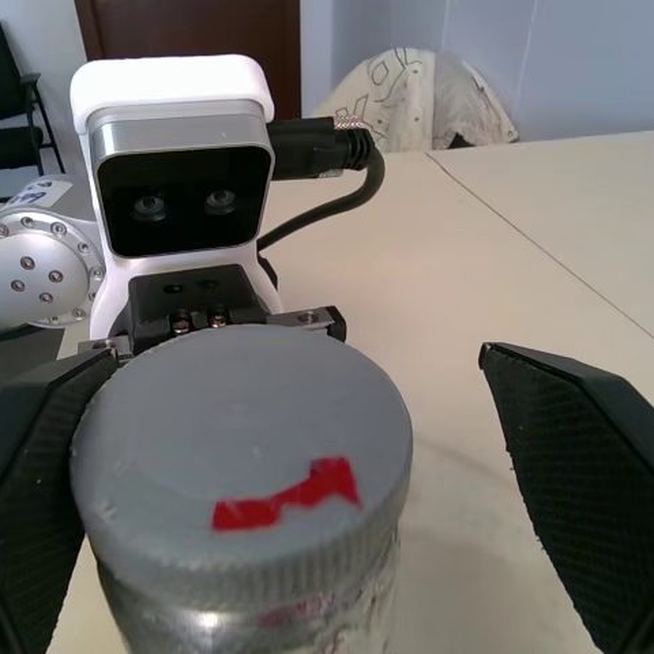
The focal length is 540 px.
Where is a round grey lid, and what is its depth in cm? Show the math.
Pixel: (220, 418)
Opposite edges: (73, 481), (411, 452)
Size in pixels = √((411 - 73)² + (481 - 452)²) = 339 px
Physical size ≈ 4.4 cm
Distance = focal length × physical size / size in pixels = 540 × 4.4 / 339 = 7.0 cm
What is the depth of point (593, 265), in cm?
43.5
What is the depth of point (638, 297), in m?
0.394
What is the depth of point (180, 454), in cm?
7.0
